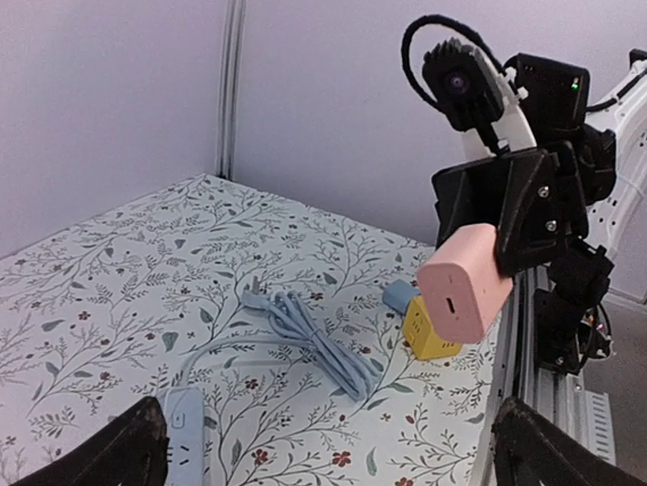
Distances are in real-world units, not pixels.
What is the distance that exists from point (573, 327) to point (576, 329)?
0.036 ft

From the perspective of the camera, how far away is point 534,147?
0.723ft

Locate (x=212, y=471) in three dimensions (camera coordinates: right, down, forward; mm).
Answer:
(-96, 200, 289)

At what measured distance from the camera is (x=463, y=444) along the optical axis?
33.9cm

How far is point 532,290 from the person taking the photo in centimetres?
61.1

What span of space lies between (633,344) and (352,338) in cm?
48.0

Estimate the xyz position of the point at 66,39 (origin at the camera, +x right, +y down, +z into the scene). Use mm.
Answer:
(-407, -315, 458)

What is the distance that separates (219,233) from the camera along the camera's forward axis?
2.152ft

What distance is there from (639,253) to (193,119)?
97.9cm

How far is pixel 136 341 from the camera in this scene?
40.8 cm

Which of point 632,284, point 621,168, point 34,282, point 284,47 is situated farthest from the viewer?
point 284,47

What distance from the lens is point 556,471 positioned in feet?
0.203

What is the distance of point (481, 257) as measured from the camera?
0.157m

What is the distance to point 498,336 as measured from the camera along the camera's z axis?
0.506m

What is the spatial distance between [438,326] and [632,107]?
353mm

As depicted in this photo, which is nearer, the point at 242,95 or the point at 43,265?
the point at 43,265

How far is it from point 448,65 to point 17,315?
547mm

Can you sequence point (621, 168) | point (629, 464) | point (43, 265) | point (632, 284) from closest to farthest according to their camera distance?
point (629, 464), point (621, 168), point (43, 265), point (632, 284)

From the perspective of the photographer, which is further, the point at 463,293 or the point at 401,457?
the point at 401,457

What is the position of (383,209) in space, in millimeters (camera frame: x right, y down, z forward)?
(124, -70, 799)

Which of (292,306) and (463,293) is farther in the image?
(292,306)

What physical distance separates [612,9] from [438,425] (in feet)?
2.291

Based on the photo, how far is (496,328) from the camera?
0.510 m
